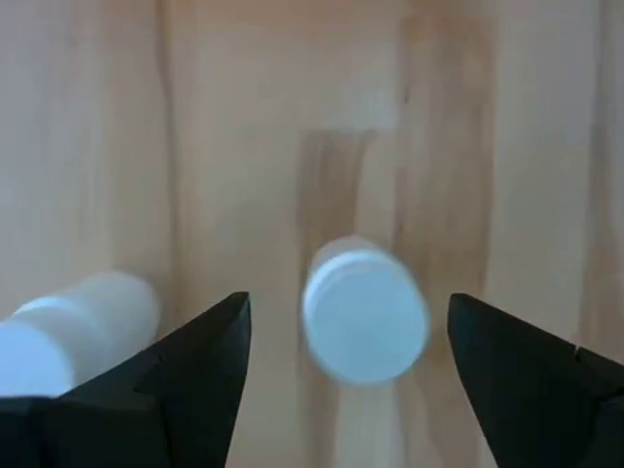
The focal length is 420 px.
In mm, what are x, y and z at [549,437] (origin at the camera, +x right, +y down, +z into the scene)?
(39, 33, 68)

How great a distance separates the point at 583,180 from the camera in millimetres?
188

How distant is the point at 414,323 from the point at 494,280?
0.09m

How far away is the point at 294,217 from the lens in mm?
191

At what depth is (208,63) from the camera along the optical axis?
0.18 meters

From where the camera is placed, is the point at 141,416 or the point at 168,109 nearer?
the point at 141,416

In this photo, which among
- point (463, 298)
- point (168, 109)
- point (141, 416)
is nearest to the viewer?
point (141, 416)

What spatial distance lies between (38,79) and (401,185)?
167 mm

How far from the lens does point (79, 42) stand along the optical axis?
7.22 inches

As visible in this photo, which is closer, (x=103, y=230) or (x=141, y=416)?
(x=141, y=416)

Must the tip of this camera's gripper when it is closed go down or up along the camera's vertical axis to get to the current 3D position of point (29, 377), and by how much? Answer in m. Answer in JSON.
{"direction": "down", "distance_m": 0.023}

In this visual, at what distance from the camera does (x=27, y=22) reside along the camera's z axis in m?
0.18

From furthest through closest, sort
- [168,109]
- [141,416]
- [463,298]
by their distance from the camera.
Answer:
[168,109] → [463,298] → [141,416]

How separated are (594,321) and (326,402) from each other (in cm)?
13.2

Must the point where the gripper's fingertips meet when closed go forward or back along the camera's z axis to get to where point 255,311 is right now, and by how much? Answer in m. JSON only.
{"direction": "forward", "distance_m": 0.087}

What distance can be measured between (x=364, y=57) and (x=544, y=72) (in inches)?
3.10

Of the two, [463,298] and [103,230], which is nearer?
[463,298]

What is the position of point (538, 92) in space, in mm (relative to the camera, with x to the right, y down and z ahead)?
(100, -62, 184)

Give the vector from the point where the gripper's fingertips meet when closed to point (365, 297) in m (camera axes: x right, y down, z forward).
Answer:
(0.005, -0.002, 0.014)

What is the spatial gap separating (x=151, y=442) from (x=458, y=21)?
7.59 inches

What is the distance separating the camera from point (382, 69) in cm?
18.3

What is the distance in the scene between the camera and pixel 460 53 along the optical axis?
18.2 centimetres

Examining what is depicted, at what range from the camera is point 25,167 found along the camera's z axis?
0.19 metres

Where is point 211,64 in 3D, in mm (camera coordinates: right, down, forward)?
(-44, -74, 184)

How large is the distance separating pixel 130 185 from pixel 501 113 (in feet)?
0.55

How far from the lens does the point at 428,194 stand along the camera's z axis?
0.19 m

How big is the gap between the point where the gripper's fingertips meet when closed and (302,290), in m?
0.09
